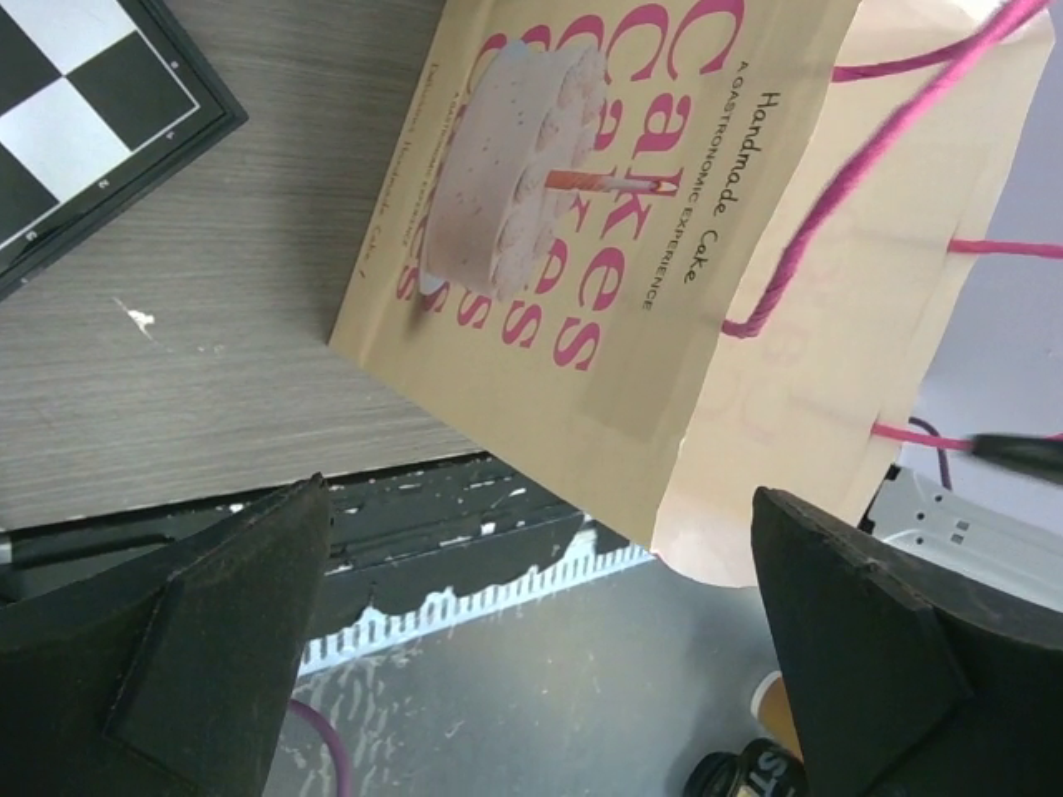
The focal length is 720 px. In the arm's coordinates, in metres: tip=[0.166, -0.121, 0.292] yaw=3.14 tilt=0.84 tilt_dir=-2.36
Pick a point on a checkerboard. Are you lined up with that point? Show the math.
Checkerboard: at (35, 103)
Going straight down, the gripper lands at: (198, 298)
Error right in the image ~ -0.053 m
Error up in the image ~ 0.087 m
Image right, in the arm's axes = (cos(yaw), sin(yaw)) = (cos(3.14), sin(3.14)) = (-1.000, 0.002)
Image up, in the arm's axes = (-sin(yaw), cos(yaw)) = (-0.002, -1.000)
Move = error right * image right + error up * image up = -0.053 * (-1.000, 0.002) + 0.087 * (-0.002, -1.000) = (0.053, -0.087) m
Goal = tip + move = (0.166, -0.121) + (0.053, -0.087) = (0.219, -0.208) m
Distance to move = sqrt(0.053**2 + (-0.087)**2) = 0.102 m
Lined up (within 0.02 m)? 0.102 >= 0.02, so no
